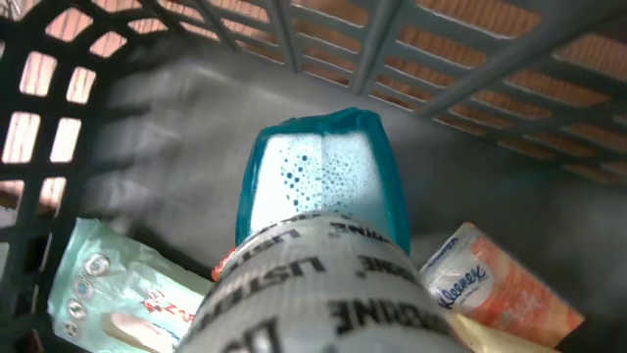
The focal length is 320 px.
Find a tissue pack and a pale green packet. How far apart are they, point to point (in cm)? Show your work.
Tissue pack: at (505, 289), depth ≈ 16.4 cm
Pale green packet: at (104, 289), depth ≈ 17.8 cm
Offset across the image ≈ 21.8 cm
Depth offset = 17.8 − 16.4 = 1.4 cm
Total distance = √(offset across the image² + depth offset²) = √(21.8² + 1.4²) = 21.8 cm
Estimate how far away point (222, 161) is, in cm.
19.6
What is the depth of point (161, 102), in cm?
19.5
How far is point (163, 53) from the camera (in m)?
0.19
